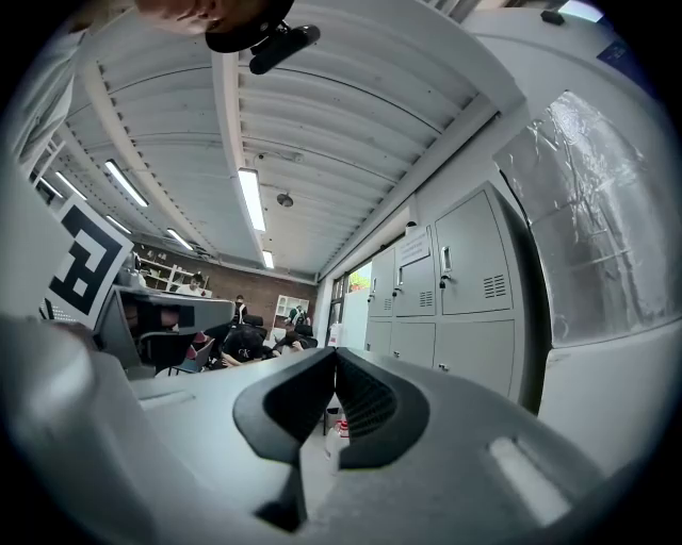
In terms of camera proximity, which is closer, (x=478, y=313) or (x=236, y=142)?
(x=478, y=313)

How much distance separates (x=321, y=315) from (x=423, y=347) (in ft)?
13.032

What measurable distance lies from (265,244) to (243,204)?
66.68 inches

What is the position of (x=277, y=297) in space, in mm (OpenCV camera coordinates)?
(-1874, 863, 4770)

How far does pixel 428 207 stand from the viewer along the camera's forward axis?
51.43 inches

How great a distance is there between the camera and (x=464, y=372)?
1.249ft

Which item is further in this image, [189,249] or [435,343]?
[189,249]

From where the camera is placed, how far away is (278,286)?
484.3cm

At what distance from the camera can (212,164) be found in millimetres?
1543

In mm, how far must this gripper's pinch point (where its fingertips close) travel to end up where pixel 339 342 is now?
2098

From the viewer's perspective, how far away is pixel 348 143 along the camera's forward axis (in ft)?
4.272

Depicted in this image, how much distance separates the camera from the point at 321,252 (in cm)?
383.1

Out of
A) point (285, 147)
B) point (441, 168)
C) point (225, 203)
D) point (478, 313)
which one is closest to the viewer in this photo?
point (478, 313)

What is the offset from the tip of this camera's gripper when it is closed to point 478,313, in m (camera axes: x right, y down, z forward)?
(0.443, 0.083, 0.291)

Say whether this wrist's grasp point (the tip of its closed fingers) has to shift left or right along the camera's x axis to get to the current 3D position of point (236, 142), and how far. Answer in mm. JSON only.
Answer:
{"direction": "left", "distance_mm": 1012}

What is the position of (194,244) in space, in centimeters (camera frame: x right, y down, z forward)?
(-421.3, -74.6, 377.5)

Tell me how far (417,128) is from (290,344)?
2838 millimetres

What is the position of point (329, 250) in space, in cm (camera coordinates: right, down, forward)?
(-19.3, -43.4, 364.4)

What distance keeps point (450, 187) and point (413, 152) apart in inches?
21.03

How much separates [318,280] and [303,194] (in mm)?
3184

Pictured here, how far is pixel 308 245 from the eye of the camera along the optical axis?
3.516m

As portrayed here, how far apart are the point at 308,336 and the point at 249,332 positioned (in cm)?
109.0

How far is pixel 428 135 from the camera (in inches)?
42.15

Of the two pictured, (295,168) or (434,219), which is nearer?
(434,219)

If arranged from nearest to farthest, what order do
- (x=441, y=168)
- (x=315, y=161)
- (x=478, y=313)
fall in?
1. (x=478, y=313)
2. (x=441, y=168)
3. (x=315, y=161)

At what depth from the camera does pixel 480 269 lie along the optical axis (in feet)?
1.395

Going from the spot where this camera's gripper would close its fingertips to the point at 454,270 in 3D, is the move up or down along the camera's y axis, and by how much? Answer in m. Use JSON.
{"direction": "up", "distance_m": 0.048}
